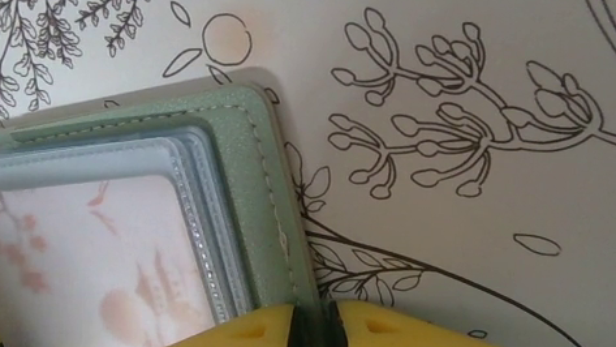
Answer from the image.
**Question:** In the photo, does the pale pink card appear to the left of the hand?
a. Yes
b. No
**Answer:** a. Yes

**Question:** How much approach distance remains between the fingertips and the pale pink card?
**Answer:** 0.4 in

